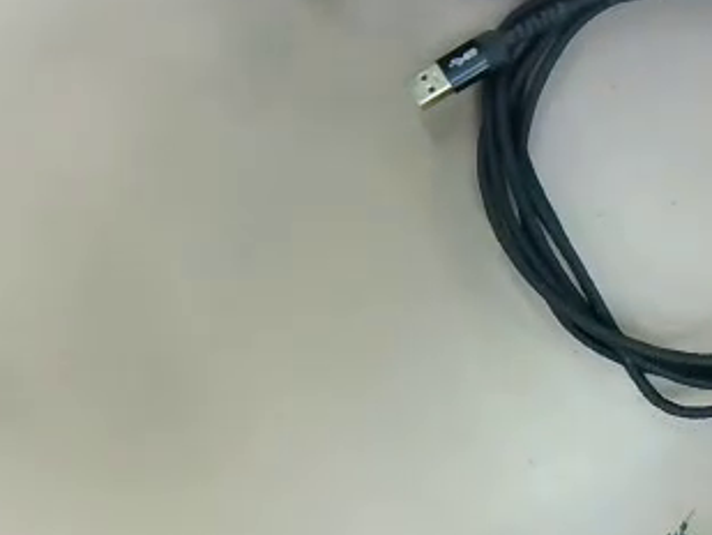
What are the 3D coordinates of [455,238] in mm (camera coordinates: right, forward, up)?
(34, 290, 10)

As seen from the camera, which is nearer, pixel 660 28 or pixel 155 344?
pixel 660 28

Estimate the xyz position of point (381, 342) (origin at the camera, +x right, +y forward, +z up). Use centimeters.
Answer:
(0.9, 29.5, -2.7)

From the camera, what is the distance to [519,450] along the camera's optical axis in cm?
29.5

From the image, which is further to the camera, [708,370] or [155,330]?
[155,330]

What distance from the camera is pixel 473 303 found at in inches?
11.49

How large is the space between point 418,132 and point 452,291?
2.25 inches

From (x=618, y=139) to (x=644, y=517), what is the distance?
0.468ft

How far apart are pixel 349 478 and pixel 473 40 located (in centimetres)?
16.2

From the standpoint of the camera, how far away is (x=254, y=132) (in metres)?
0.292

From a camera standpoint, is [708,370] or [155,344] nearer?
[708,370]

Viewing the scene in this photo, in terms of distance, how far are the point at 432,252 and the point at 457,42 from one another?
0.075 metres

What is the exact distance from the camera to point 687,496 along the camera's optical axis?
0.292m

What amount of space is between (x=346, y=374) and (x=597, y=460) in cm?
9.8

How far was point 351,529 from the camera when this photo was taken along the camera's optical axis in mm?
302

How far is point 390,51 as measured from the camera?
0.941ft

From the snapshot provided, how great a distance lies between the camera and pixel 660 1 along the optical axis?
0.912 ft

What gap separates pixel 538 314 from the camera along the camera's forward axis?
0.291 meters

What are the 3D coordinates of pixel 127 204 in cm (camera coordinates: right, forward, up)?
(-8.4, 29.8, 2.4)

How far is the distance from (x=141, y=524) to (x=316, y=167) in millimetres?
153

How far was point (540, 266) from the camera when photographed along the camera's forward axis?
27.6 centimetres
